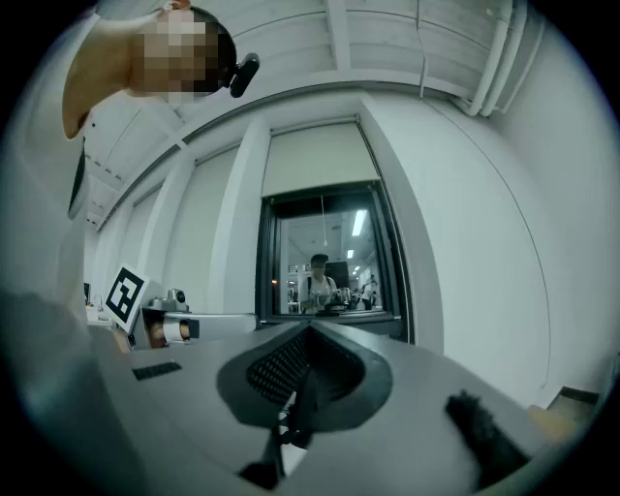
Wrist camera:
how far between the spot at column 378, row 126 and the pale roller blind at column 324, row 160
A rough figure will do.
391 mm.
Checking: how far is the pale roller blind at column 324, row 160 from my camera right now? A rough figure will do.
870 mm.
How far away from the viewer does the spot at column 378, row 126 sit? A rough figure will do.
646 mm.
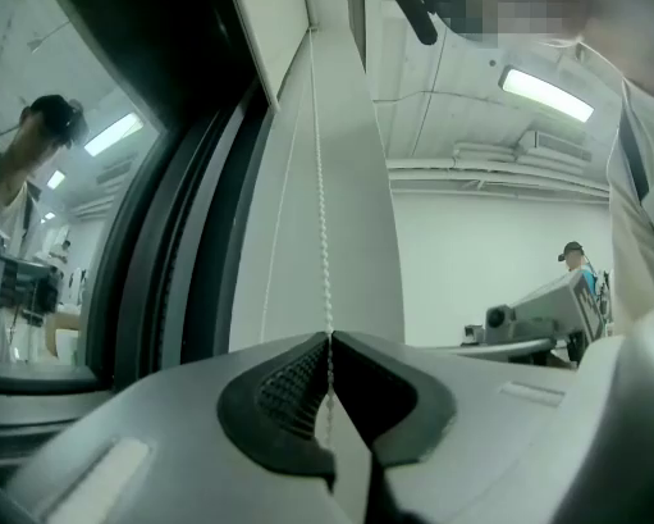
how far between the spot at column 289, row 270 and the spot at column 399, row 214
A rough figure will do.
1973 mm.
Checking: how far is the spot at column 425, row 205 from my camera right now? A rough figure will do.
1969 mm.
How far away from the viewer does the spot at column 236, row 177 sit? A rough figure will do.
279 mm.
